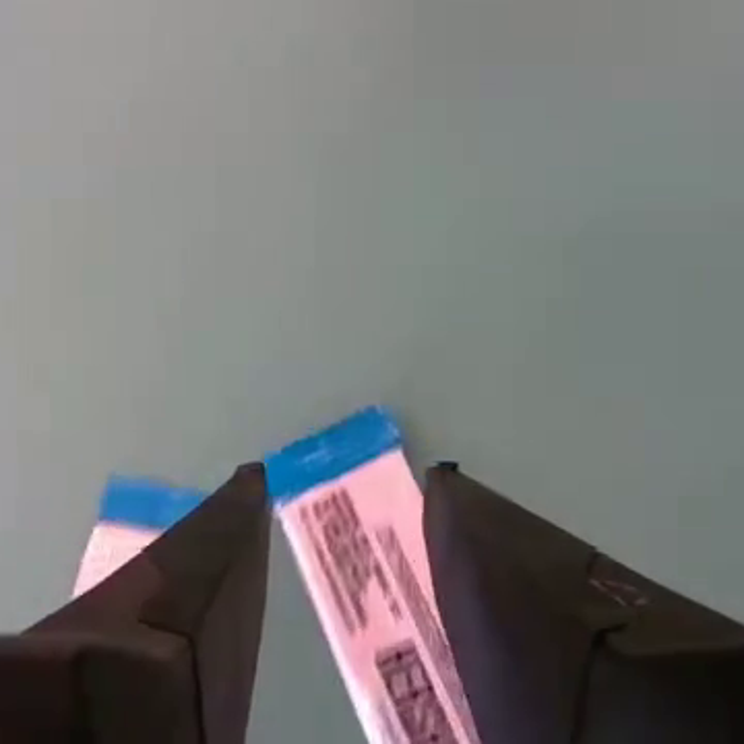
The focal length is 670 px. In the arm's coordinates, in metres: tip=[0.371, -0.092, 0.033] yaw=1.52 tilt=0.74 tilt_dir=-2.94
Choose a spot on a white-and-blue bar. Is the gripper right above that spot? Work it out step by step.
White-and-blue bar: pixel (366, 569)
Spot straight below the gripper: (370, 523)
Gap right in the picture ~ -0.001 m
Gap up in the picture ~ -0.009 m
Picture right, in the arm's axes = (cos(yaw), sin(yaw)) = (cos(1.52), sin(1.52)) = (0.051, 0.999)
Picture up, in the arm's axes = (-sin(yaw), cos(yaw)) = (-0.999, 0.051)
Move = gap right * picture right + gap up * picture up = -0.001 * (0.051, 0.999) + (-0.009) * (-0.999, 0.051) = (0.009, -0.001) m
Target = tip + move = (0.371, -0.092) + (0.009, -0.001) = (0.380, -0.093) m
Distance to move = sqrt(0.009**2 + (-0.001)**2) = 0.009 m
Lined up (within 0.02 m)? 0.009 < 0.02, so yes
